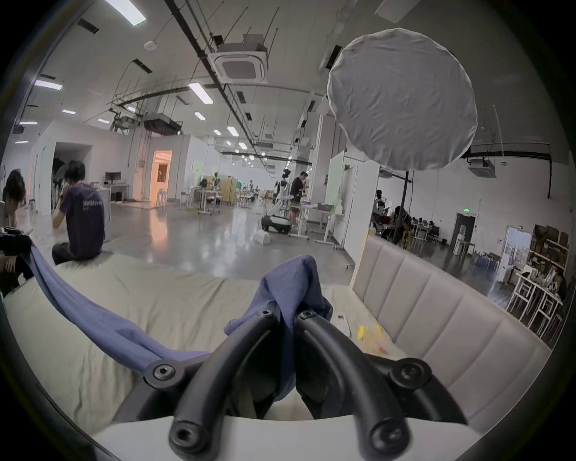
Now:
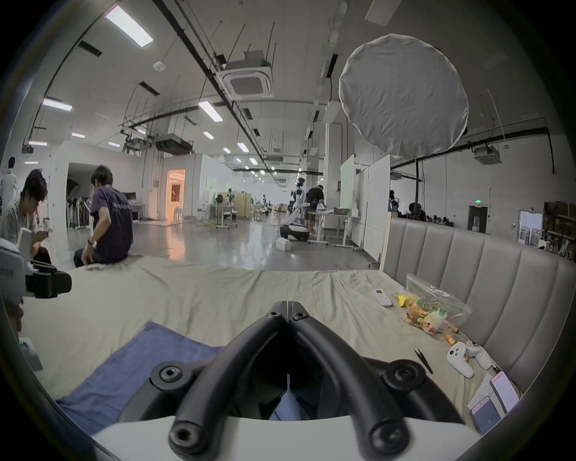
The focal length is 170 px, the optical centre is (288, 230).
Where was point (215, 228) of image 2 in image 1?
[197, 213]
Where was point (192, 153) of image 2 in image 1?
[181, 134]
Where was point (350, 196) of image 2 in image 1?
[335, 192]
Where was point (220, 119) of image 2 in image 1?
[211, 101]
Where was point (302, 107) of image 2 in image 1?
[298, 95]
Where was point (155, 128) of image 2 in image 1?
[145, 106]
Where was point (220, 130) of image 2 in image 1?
[212, 111]
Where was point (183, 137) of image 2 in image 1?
[172, 117]
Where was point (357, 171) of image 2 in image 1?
[346, 167]
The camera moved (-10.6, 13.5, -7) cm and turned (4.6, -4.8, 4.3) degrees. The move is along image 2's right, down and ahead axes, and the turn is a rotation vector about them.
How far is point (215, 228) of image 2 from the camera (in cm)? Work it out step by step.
In image 1: (197, 213)
Lens distortion: too large to triangulate
Depth ≈ 510.0 cm
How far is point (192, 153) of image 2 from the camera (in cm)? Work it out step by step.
In image 1: (181, 134)
Lens distortion: too large to triangulate
Depth ≈ 600.1 cm
